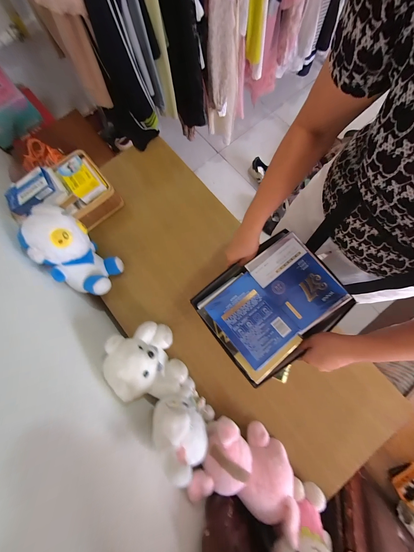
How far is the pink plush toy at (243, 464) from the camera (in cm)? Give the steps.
Opposite edges: (203, 461), (294, 490)
Physical size ≈ 22.2 cm
Size in the image = sqrt((294 - 203)^2 + (490 - 461)^2) = 96 px
Focal length ≈ 210 px
Depth = focal length * physical size / size in the image = 210 * 22.2 / 96 = 48.6 cm
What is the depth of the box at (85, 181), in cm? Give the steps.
Opposite edges: (67, 158), (96, 198)
Physical size ≈ 15.1 cm
Size in the image = sqrt((96 - 67)^2 + (198 - 158)^2) = 49 px
Depth = focal length * physical size / size in the image = 210 * 15.1 / 49 = 64.7 cm
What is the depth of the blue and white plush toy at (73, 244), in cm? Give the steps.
Opposite edges: (25, 217), (110, 289)
Physical size ≈ 30.8 cm
Size in the image = sqrt((110 - 25)^2 + (289 - 217)^2) = 111 px
Depth = focal length * physical size / size in the image = 210 * 30.8 / 111 = 58.3 cm
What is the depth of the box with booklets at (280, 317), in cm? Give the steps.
Opposite edges: (220, 344), (322, 262)
Physical size ≈ 28.0 cm
Size in the image = sqrt((322 - 220)^2 + (344 - 262)^2) = 131 px
Depth = focal length * physical size / size in the image = 210 * 28.0 / 131 = 44.9 cm
